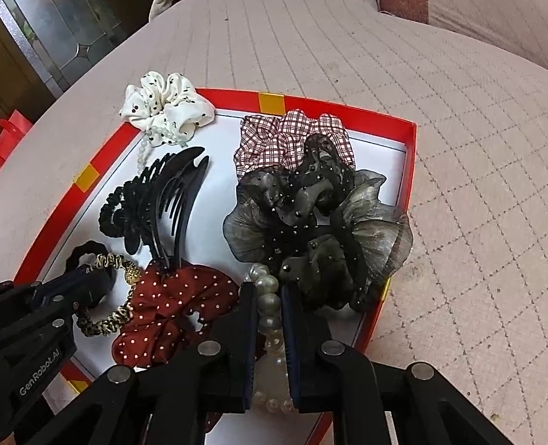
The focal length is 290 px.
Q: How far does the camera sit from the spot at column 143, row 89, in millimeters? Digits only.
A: 238
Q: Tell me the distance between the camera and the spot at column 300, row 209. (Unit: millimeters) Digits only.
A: 136
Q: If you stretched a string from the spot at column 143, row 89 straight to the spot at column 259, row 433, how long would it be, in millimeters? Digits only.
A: 291
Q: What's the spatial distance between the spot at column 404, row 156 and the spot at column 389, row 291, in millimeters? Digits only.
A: 109
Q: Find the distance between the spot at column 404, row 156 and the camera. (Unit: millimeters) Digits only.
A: 211
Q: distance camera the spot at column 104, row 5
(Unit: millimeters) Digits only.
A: 673
